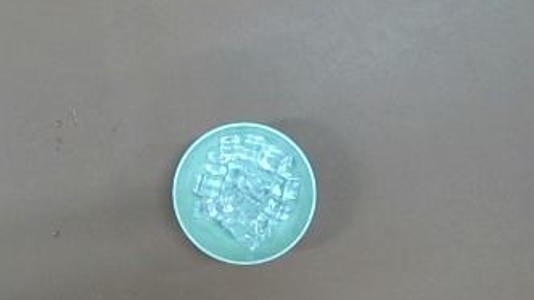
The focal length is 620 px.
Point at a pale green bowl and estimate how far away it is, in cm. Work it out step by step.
Position in the image: (243, 190)
Endpoints: (172, 194), (316, 194)
Apparent span = 316 − 172 = 144 px
Real span ≈ 13.6 cm
Distance from the camera = focal length × real span ÷ apparent span = 620 × 13.6 ÷ 144 = 58.6 cm
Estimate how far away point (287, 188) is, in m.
0.600
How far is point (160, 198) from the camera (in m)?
0.636
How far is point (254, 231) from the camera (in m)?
0.610
